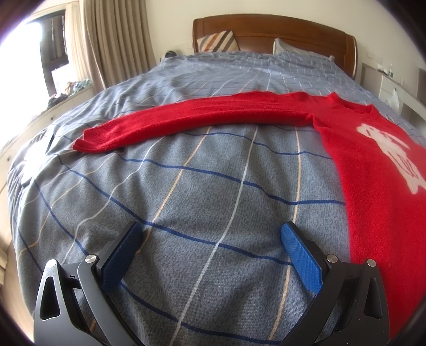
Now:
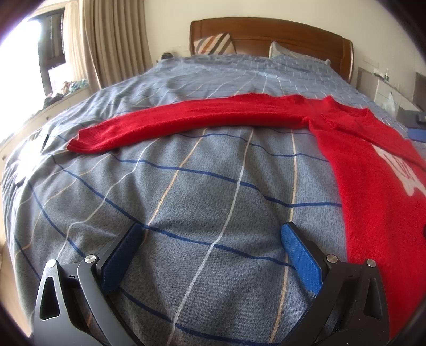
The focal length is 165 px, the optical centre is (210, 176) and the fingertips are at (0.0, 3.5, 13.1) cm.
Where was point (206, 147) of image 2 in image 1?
[210, 145]
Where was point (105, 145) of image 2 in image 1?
[110, 144]
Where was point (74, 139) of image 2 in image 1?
[79, 139]
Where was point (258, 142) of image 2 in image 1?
[263, 140]
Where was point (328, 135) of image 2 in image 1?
[332, 132]
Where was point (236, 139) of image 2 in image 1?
[240, 138]
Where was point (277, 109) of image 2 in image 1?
[281, 106]
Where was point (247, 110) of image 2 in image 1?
[251, 108]
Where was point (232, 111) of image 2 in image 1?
[236, 109]
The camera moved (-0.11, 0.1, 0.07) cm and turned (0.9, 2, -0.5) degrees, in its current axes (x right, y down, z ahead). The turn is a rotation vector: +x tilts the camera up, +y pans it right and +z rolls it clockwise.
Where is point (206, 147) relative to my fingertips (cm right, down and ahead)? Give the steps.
Match in image 1: (210, 145)
Lens distortion: small
Without the rotation = (210, 145) rotated by (-0.9, -2, 0.5) degrees = (205, 148)
Parallax in x = 205 - 206 = -1 px, too small to triangulate
Depth ≈ 14.9 cm
Right of the camera = (x - centre x) · depth / focal length = (206 - 210) · 14.9 / 165 = -0.4 cm
Down from the camera = (y - centre y) · depth / focal length = (147 - 176) · 14.9 / 165 = -2.6 cm
From the fingertips = (right, down, depth) - fingertips = (-0.4, -2.6, 14.9) - (0.0, 3.5, 13.1) = (-0.4, -6.1, 1.8) cm
Between the fingers? no
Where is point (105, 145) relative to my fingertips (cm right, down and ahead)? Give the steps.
Match in image 1: (110, 144)
Lens distortion: too large to triangulate
Depth ≈ 17.0 cm
Right of the camera ≈ -12.9 cm
Down from the camera ≈ -3.9 cm
From the fingertips = (right, down, depth) - fingertips = (-12.9, -3.9, 17.0) - (0.0, 3.5, 13.1) = (-12.9, -7.4, 3.9) cm
Between the fingers? no
